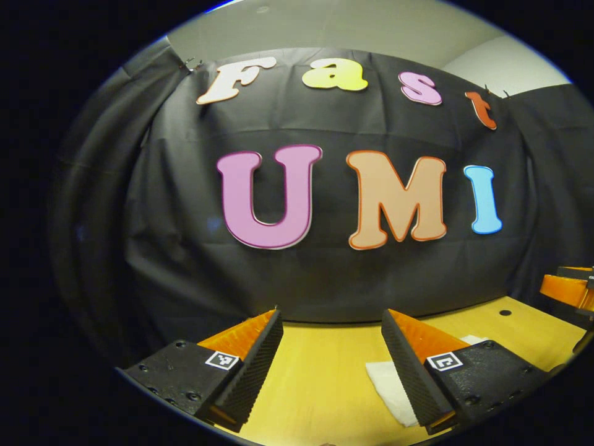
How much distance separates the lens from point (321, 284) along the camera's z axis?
22.40 inches

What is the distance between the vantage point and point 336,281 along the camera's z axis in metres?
0.560

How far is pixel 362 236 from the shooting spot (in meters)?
0.534

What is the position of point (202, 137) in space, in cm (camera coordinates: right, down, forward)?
(-33.1, -31.4, 55.1)

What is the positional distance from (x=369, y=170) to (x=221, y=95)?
0.604 meters

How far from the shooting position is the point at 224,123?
54.4 cm

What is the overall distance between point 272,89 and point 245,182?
1.254 feet

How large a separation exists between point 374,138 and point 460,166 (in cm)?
33.6

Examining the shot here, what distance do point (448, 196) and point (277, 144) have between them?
575mm

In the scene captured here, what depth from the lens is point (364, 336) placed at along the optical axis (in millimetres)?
557

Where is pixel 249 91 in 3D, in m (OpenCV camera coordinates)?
(-0.196, -0.512, 0.533)

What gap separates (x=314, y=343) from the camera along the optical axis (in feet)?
1.827

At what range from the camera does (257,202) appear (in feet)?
1.846

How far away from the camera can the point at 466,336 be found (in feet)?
1.228

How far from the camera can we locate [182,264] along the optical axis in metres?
0.602

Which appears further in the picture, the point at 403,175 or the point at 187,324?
the point at 187,324

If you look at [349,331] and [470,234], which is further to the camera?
[349,331]

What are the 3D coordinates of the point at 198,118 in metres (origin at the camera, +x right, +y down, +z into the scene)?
(-0.370, -0.408, 0.545)

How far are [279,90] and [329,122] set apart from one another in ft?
0.750

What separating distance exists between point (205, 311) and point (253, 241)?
0.394m
